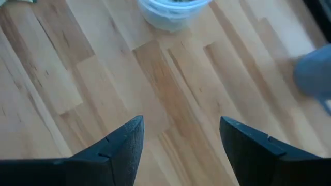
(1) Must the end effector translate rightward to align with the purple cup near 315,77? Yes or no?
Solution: Yes
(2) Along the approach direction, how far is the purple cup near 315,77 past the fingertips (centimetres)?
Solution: 11.7 centimeters
